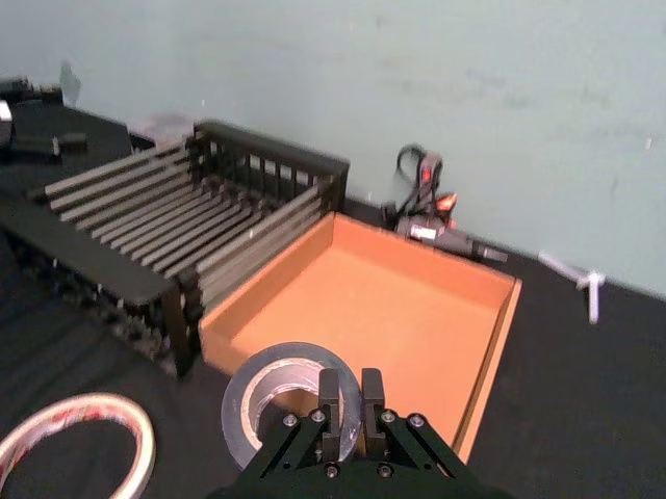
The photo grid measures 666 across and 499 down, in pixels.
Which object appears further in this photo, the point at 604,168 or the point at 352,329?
the point at 604,168

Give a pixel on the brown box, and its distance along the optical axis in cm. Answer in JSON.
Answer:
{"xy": [385, 312], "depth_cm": 38.0}

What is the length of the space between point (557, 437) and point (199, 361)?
0.889ft

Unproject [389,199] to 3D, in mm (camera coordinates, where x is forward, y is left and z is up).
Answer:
(536, -70, 74)

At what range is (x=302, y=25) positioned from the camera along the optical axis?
48.3 centimetres

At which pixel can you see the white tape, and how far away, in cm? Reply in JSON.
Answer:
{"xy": [73, 441], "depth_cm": 26.4}

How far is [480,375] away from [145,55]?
2.186 feet

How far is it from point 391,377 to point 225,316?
13.8 centimetres

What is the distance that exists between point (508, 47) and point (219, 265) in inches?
13.12

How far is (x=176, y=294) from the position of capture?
26.8cm

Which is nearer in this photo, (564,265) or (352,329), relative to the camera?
(352,329)

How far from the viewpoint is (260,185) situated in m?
0.492

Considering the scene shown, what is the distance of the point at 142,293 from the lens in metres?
0.253

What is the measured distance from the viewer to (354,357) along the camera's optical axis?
0.333m

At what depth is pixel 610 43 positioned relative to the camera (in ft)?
1.133

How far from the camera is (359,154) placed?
0.526 m

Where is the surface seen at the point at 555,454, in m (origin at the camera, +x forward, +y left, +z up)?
(0.278, -0.151, -0.137)

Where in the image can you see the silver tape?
[274, 399]

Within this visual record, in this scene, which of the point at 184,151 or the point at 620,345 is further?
the point at 184,151

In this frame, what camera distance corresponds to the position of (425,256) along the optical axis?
40.6 centimetres
